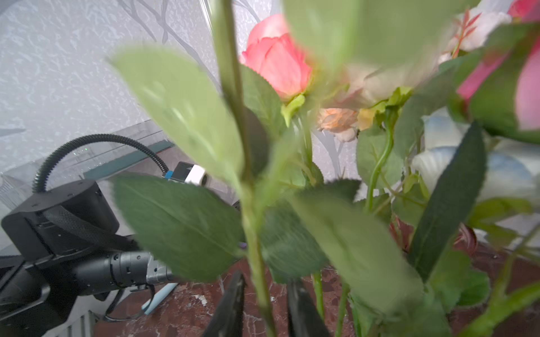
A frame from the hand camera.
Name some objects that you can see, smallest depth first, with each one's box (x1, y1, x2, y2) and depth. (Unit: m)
white artificial flower: [343, 53, 438, 108]; 0.131 m
white artificial flower: [445, 7, 512, 52]; 0.202 m

